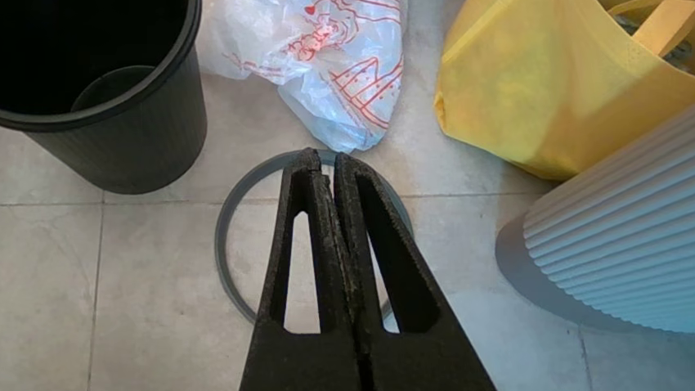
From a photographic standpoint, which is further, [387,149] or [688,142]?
[387,149]

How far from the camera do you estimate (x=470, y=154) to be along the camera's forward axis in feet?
2.446

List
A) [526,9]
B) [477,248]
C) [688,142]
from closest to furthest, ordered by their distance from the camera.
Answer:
[688,142] → [526,9] → [477,248]

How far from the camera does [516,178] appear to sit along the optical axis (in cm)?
74.6

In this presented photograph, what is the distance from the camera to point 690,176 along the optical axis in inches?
15.30

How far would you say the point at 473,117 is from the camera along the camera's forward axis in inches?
26.96

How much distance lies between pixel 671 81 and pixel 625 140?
100 millimetres

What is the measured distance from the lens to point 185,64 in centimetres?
47.8

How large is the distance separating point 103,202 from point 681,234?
620 millimetres

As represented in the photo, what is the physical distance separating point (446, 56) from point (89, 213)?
513mm

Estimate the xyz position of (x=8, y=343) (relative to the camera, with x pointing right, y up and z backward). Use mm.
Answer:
(-412, -180, -597)

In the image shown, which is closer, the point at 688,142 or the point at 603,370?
the point at 688,142

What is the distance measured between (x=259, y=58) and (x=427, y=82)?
0.835ft

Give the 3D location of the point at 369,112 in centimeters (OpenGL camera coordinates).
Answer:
(2.7, 10.8, -69.3)

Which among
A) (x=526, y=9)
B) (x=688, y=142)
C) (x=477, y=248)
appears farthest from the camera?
(x=477, y=248)

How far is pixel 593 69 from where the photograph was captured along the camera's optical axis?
488mm

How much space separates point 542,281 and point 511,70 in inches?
9.72

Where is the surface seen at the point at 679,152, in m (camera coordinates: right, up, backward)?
(0.232, 0.030, -0.396)

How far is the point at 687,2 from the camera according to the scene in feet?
1.540

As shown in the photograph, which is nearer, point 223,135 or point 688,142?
point 688,142

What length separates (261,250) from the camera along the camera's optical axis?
2.217 ft

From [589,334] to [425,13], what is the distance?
1.624 feet

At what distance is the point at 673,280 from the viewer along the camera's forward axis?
45.5cm
